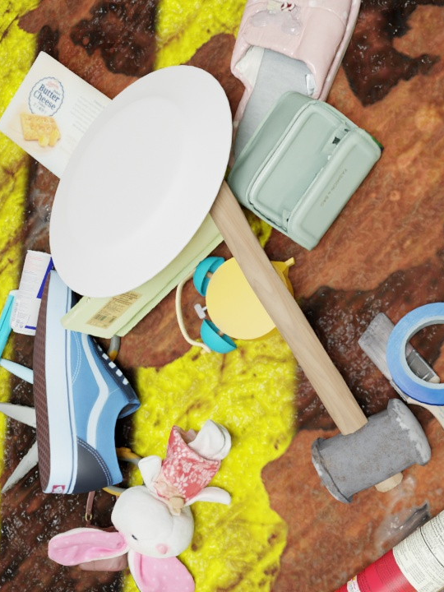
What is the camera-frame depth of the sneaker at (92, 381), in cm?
78.6
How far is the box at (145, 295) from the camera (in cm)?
75.4
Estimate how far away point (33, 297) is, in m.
0.848
